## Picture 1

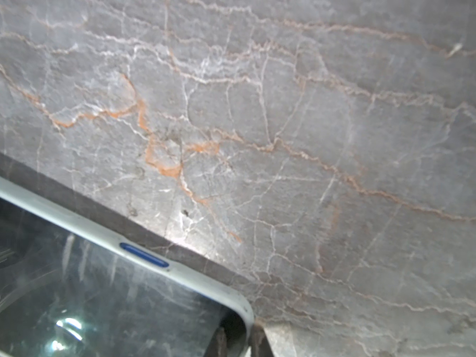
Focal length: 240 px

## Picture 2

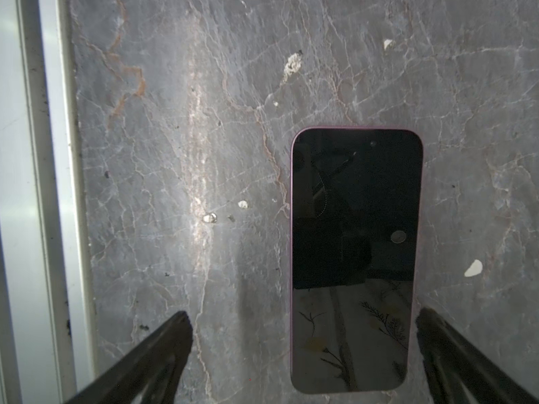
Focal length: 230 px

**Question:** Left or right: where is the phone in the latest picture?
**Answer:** right

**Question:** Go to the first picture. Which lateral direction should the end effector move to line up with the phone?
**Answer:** left

